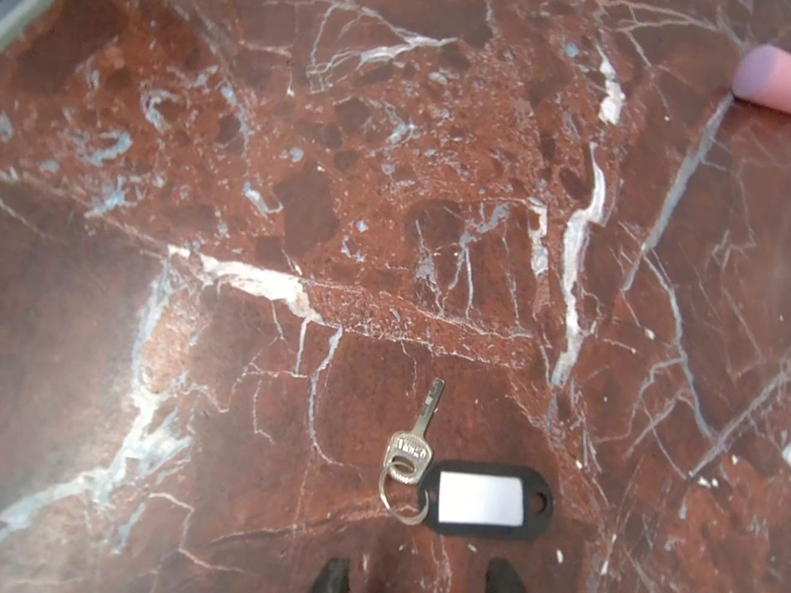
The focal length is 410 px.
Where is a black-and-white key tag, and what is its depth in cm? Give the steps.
Pixel: (489, 498)
Endpoints: (418, 495), (554, 505)
Apparent size = √((554 - 418)² + (505 - 495)²) = 136 px
Physical size ≈ 4.8 cm
Distance = focal length × physical size / apparent size = 410 × 4.8 / 136 = 14.5 cm
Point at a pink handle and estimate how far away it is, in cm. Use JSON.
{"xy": [781, 81], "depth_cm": 23.8}
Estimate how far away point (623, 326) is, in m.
0.176
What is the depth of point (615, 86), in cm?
22.7
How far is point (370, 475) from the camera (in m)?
0.131
